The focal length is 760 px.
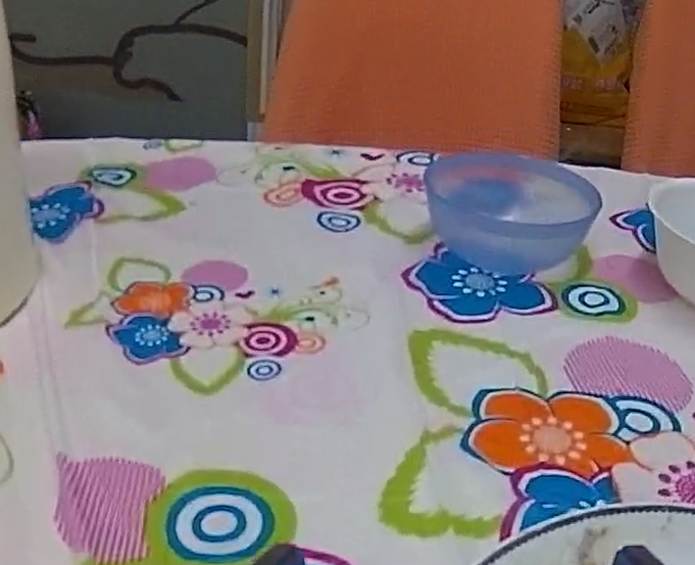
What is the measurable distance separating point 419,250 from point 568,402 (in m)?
0.142

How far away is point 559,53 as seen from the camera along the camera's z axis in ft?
2.957

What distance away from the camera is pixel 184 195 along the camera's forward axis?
0.490 metres

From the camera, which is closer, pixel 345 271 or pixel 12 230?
pixel 12 230

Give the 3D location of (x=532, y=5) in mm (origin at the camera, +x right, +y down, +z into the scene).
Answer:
(218, -352, 891)

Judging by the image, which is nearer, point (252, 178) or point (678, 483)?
point (678, 483)

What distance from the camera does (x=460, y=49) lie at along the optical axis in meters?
0.915

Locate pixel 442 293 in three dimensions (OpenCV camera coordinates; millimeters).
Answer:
(49, 6, 394)

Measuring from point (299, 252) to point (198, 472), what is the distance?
17.4cm

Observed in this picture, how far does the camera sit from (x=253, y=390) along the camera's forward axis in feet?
1.061

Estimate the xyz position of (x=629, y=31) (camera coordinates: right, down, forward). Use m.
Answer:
(0.488, -0.466, 1.255)

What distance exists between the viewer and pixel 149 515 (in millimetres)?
261

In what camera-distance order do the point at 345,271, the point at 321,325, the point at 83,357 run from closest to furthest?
the point at 83,357, the point at 321,325, the point at 345,271

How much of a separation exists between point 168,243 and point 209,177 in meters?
0.094

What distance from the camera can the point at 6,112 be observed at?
13.54 inches

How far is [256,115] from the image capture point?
58.43 inches

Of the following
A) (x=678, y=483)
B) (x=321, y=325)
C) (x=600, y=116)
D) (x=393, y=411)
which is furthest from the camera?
(x=600, y=116)

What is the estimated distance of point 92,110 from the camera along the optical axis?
61.61 inches

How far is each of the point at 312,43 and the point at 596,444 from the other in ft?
2.482

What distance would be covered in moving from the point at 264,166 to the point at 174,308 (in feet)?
0.595

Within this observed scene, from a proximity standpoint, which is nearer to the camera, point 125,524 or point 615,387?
point 125,524

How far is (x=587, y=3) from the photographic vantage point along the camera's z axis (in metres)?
1.223

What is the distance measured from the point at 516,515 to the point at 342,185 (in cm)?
29.1
